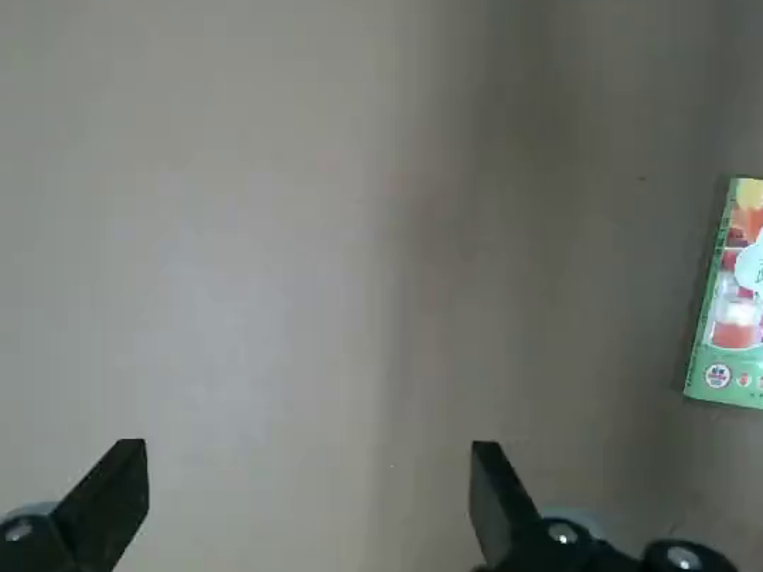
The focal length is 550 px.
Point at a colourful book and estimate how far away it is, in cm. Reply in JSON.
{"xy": [750, 292], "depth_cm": 58.0}
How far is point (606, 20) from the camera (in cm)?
55.8
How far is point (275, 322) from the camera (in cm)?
59.0
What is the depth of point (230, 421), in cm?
60.3
